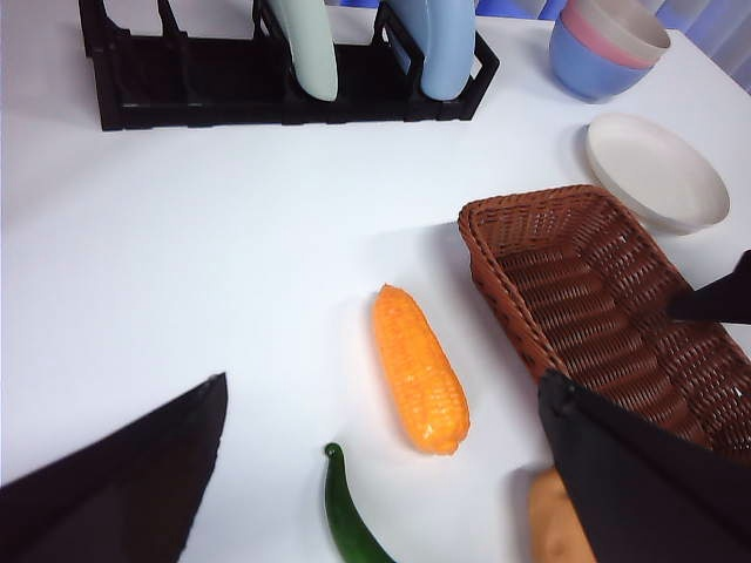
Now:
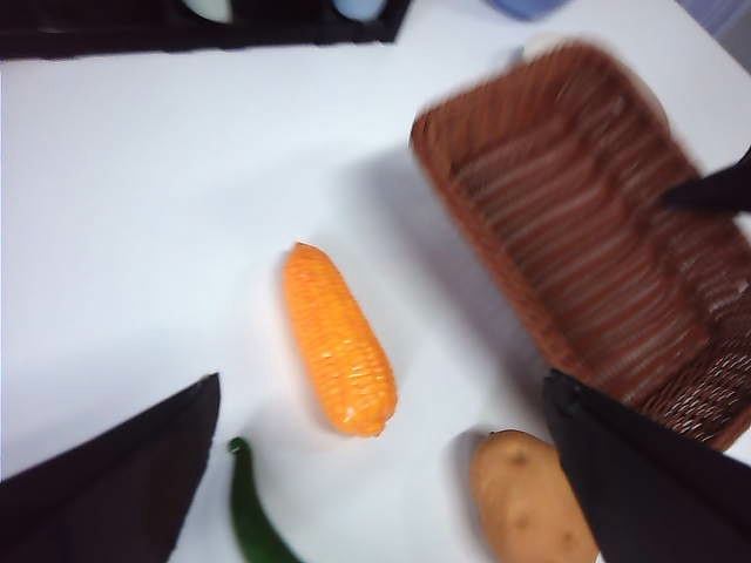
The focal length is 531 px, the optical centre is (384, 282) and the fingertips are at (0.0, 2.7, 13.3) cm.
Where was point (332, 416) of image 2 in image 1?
[414, 433]
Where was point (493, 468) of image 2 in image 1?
[541, 499]
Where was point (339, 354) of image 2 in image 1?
[421, 378]
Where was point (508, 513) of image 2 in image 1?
[548, 538]
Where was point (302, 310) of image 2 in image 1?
[390, 340]
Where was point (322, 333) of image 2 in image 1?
[407, 360]
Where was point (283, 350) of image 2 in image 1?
[370, 374]
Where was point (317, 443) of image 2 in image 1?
[400, 457]
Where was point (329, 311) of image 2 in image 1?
[413, 342]
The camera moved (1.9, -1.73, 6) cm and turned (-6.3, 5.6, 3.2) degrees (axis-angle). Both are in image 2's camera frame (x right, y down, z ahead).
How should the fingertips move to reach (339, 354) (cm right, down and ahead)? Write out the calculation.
Same point in image 1: (421, 378)
Lens distortion: small
Without the rotation = (421, 378) rotated by (6.3, -5.6, -3.2) degrees = (372, 318)
Parallax in y = 318 − 354 = -36 px
Pixels from centre = 318 − 282 = 36 px
Depth = (focal length × move down − pixels from centre × move ahead) ÷ parallax = (531 × (-1.73) − 36 × 6) ÷ (-36) = (-918.63 − 216) ÷ (-36) = -1134.63 ÷ (-36) = 31.5 cm
Right of the camera = (x − centre x) × depth ÷ focal length = (339 − 384) × 31.5 ÷ 531 = -2.7 cm
Down from the camera = (y − centre y) × depth ÷ focal length = (354 − 282) × 31.5 ÷ 531 = 4.3 cm
Offset = (right, down, depth) − fingertips = (-2.7, 4.3, 31.5) − (0.0, 2.7, 13.3) = (-2.7, 1.6, 18.2) cm
Is that point where the fingertips would close? no
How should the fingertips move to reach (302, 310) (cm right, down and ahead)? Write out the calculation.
Same point in image 1: (390, 340)
Lens distortion: small
Without the rotation = (390, 340) rotated by (6.3, -5.6, -3.2) degrees = (340, 282)
Parallax in x = 340 − 302 = 38 px
Pixels from centre = 340 − 384 = -44 px
Depth = (focal length × move right − pixels from centre × move ahead) ÷ parallax = (531 × 1.9 − (-44) × 6) ÷ 38 = (1008.9 − (-264)) ÷ 38 = 1272.9 ÷ 38 = 33.5 cm
Right of the camera = (x − centre x) × depth ÷ focal length = (302 − 384) × 33.5 ÷ 531 = -5.2 cm
Down from the camera = (y − centre y) × depth ÷ focal length = (310 − 282) × 33.5 ÷ 531 = 1.8 cm
Offset = (right, down, depth) − fingertips = (-5.2, 1.8, 33.5) − (0.0, 2.7, 13.3) = (-5.2, -0.9, 20.2) cm
Is that point where the fingertips would close? no
